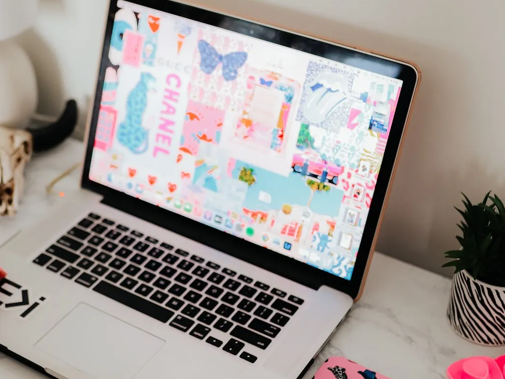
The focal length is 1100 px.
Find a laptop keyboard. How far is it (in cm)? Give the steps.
Pixel: (172, 285)
Endpoints: (57, 240), (281, 327)
Size in the image = √((281 - 57)² + (327 - 240)²) = 240 px
Actual size ≈ 23.8 cm
Depth = focal length · actual size / size in the image = 1100 · 23.8 / 240 = 109.1 cm
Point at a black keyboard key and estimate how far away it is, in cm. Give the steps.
Pixel: (133, 301)
Endpoints: (95, 284), (170, 317)
Size in the image = √((170 - 95)² + (317 - 284)²) = 82 px
Actual size ≈ 7.9 cm
Depth = focal length · actual size / size in the image = 1100 · 7.9 / 82 = 106.0 cm
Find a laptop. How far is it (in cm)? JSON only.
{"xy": [203, 222], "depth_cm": 113.4}
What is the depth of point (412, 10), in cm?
105.2
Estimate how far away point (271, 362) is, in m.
1.00
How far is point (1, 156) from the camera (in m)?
1.19
